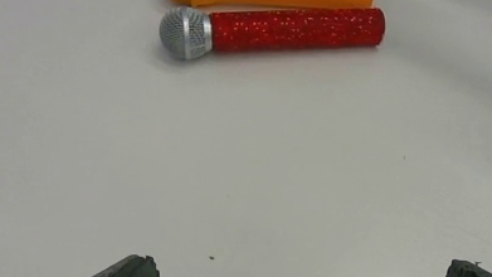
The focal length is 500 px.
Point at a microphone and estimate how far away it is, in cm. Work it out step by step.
Location: (190, 32)
Endpoints: (160, 33), (383, 33)
Size in the image = 383 - 160 = 223 px
True size ≈ 22.9 cm
Distance = focal length * true size / size in the image = 500 * 22.9 / 223 = 51.3 cm
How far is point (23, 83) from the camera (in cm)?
47.2
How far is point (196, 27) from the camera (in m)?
0.475
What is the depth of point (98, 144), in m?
0.443
